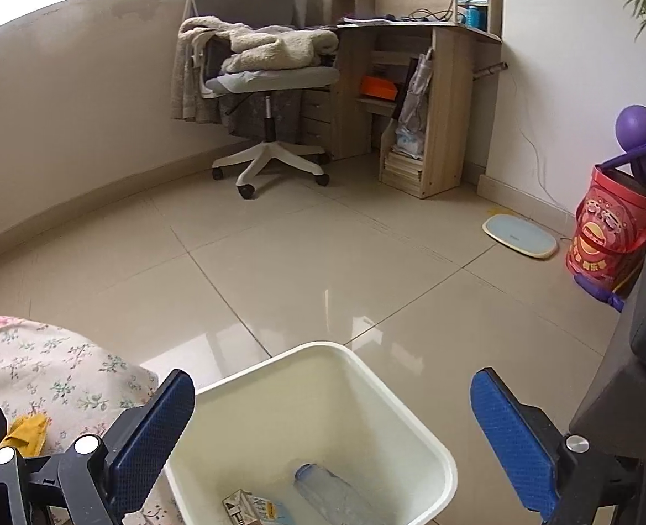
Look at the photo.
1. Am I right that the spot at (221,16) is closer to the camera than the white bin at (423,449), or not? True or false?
false
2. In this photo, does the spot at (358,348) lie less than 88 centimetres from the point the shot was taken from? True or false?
true
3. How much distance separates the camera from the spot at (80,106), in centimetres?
112.2
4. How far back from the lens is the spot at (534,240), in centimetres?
103.7
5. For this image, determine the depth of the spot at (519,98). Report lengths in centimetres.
104.7
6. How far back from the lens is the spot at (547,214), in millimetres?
1125
